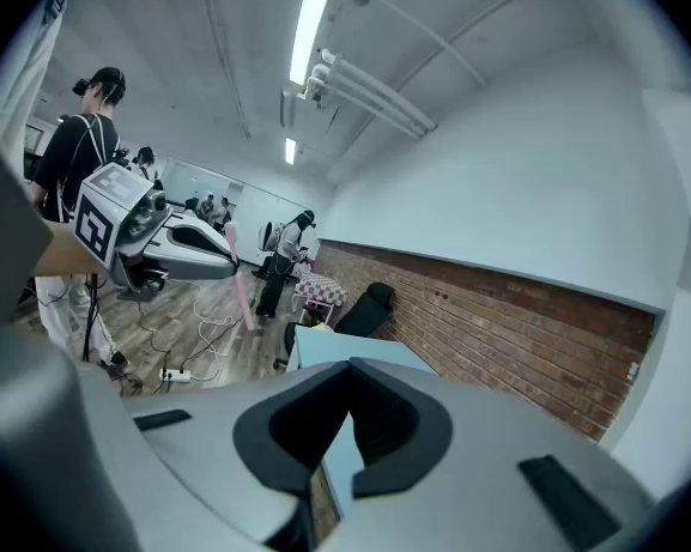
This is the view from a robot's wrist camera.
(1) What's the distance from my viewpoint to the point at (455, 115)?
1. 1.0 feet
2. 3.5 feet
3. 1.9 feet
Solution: 2.
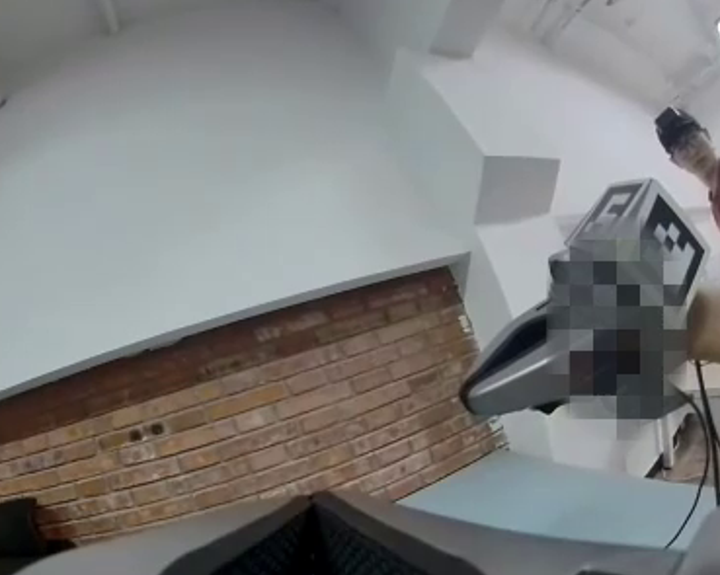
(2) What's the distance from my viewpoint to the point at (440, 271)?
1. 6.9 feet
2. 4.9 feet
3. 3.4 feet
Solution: 3.
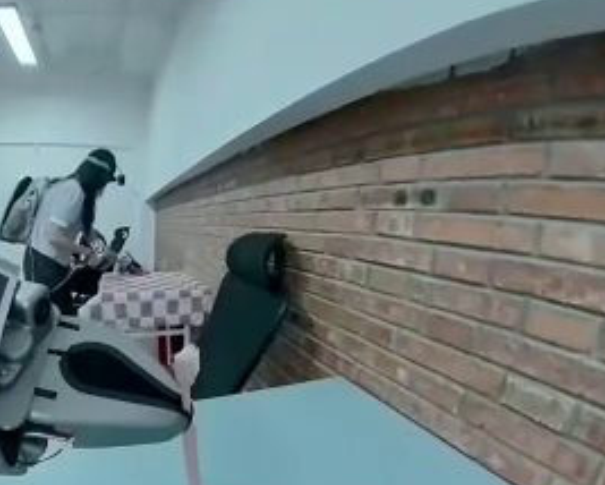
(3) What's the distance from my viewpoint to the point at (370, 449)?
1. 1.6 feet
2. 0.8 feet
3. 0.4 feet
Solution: 1.
